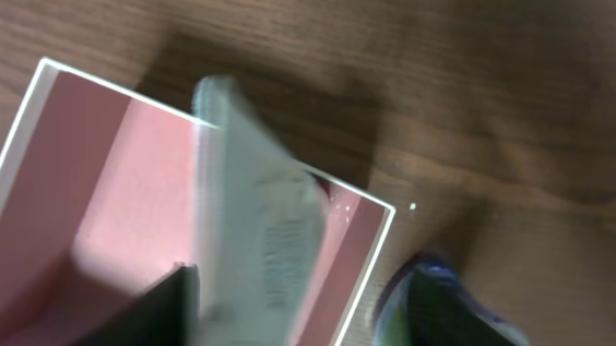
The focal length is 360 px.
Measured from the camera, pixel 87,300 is 27 cm away.
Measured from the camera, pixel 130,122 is 26 cm away.
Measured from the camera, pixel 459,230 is 26 cm away.
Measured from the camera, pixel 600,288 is 27 cm away.
